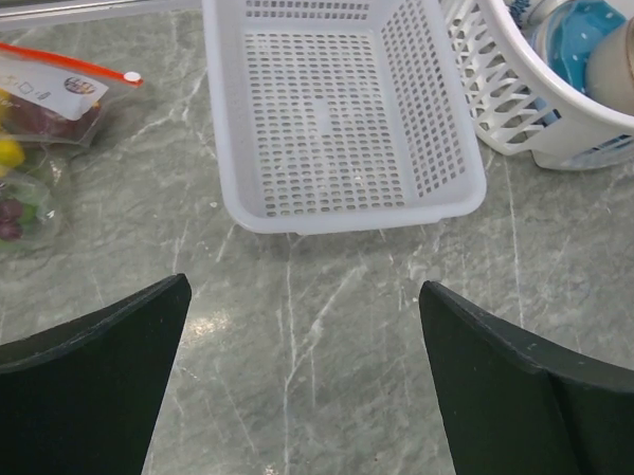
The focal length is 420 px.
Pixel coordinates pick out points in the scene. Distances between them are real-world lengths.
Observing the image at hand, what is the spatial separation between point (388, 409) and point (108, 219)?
0.366 m

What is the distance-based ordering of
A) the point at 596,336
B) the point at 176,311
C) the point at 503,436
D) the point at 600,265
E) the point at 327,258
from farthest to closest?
1. the point at 600,265
2. the point at 596,336
3. the point at 327,258
4. the point at 176,311
5. the point at 503,436

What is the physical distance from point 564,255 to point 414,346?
248 millimetres

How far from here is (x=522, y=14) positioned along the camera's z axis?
563 mm

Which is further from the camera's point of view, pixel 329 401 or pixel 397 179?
pixel 397 179

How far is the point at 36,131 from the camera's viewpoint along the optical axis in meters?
0.374

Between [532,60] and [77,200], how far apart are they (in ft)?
1.617

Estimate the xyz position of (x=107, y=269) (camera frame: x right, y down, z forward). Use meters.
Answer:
(-0.219, 0.033, 0.432)

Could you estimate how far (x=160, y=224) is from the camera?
455mm

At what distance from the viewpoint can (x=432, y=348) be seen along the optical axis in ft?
0.436

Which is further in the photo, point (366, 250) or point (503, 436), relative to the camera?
point (366, 250)

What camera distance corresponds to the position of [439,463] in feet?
1.439

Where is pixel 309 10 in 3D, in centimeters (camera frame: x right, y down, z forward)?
(-1.0, -30.0, 54.3)

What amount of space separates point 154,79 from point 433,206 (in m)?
0.364

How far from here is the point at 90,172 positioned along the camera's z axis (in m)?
0.456

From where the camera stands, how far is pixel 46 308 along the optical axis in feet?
1.348

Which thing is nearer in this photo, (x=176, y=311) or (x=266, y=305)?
(x=176, y=311)

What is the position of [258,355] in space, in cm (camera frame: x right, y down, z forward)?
(-6.1, 12.5, 43.6)

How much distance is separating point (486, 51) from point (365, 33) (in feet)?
0.579

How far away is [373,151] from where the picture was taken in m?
0.529

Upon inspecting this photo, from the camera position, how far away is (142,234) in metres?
0.448

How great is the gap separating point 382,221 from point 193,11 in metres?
0.391

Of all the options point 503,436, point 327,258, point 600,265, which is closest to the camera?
point 503,436
